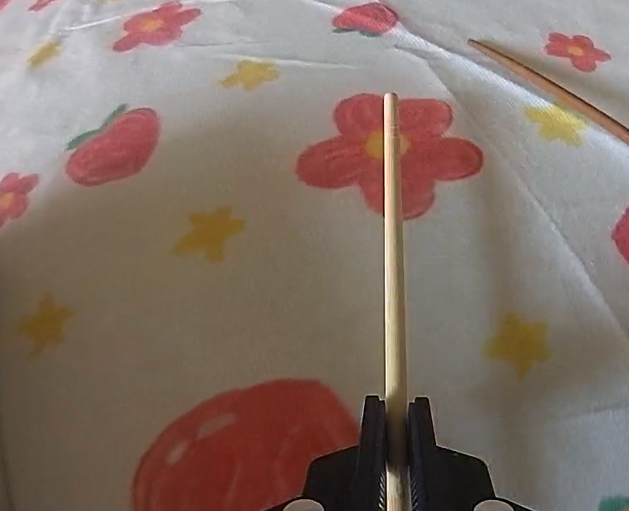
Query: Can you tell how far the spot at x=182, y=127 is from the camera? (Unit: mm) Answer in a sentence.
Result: The range from the camera to the spot at x=182, y=127 is 220 mm.
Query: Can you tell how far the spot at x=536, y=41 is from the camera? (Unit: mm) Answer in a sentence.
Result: The range from the camera to the spot at x=536, y=41 is 229 mm.
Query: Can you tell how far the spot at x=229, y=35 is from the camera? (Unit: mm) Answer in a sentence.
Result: The range from the camera to the spot at x=229, y=35 is 260 mm.
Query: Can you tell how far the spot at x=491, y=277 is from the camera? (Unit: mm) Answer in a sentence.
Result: The range from the camera to the spot at x=491, y=277 is 159 mm.
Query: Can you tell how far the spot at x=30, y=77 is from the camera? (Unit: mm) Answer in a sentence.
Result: The range from the camera to the spot at x=30, y=77 is 278 mm.
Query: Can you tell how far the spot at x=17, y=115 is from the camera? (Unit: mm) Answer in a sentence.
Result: The range from the camera to the spot at x=17, y=115 is 256 mm.
